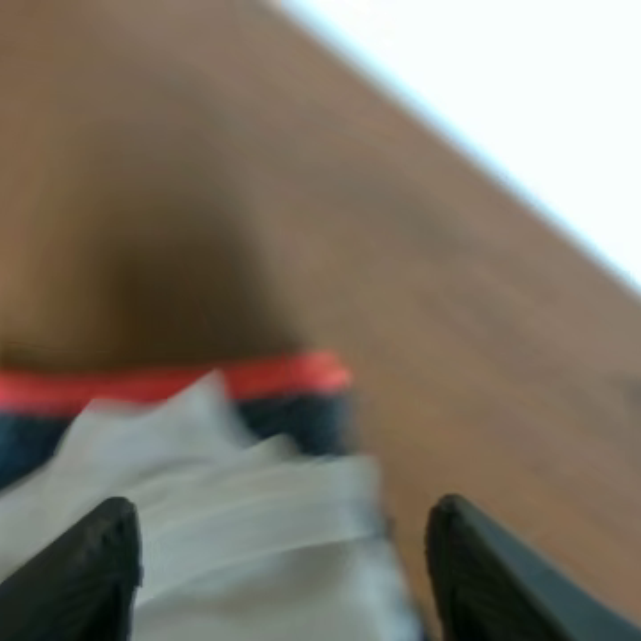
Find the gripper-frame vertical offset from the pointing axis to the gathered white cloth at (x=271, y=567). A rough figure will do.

down 4 inches

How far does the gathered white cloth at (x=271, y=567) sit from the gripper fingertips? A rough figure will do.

approximately 5 inches

